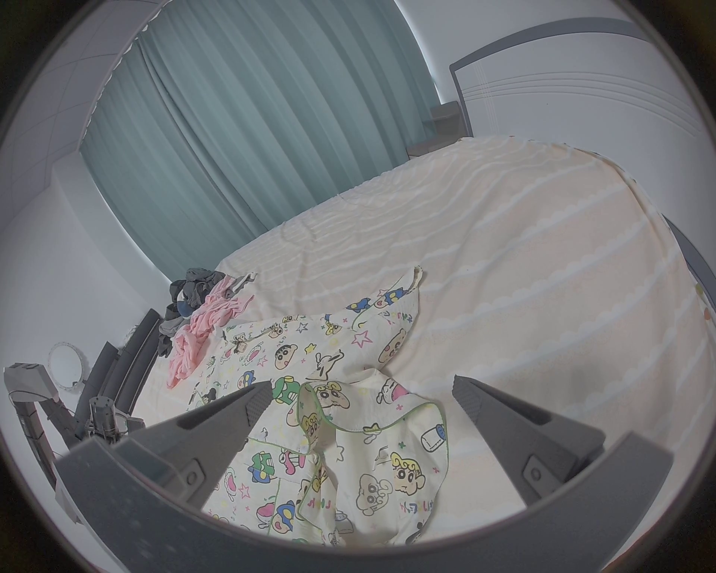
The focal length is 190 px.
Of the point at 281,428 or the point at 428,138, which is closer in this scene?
the point at 281,428

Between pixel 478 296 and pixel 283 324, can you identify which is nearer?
pixel 478 296

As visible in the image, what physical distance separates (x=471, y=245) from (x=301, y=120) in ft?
4.39

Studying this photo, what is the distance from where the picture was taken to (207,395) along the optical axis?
13.73 inches

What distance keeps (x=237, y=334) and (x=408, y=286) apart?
0.41 m

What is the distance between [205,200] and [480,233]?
1915 mm

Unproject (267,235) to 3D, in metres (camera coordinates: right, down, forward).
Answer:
(-0.573, -0.318, 1.133)

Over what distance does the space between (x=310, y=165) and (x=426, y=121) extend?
2.900ft

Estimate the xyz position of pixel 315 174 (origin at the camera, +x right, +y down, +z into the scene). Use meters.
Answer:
(-0.298, -0.794, 1.235)

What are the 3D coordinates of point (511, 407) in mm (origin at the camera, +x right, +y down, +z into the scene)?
(56, 44, 52)

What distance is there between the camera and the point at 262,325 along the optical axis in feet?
1.33

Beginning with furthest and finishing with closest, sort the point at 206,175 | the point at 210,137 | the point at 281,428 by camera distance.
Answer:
the point at 206,175 → the point at 210,137 → the point at 281,428

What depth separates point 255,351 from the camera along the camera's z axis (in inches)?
14.63

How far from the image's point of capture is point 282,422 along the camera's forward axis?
9.11 inches

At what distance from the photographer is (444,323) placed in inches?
9.77

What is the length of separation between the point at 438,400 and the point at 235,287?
78.6 cm

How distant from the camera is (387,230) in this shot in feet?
1.64

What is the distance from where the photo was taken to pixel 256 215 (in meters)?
1.43

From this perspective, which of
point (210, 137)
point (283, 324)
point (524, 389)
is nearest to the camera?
point (524, 389)

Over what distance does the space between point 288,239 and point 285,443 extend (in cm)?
80.3

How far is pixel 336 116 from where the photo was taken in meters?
0.98

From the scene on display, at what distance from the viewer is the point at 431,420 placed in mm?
179
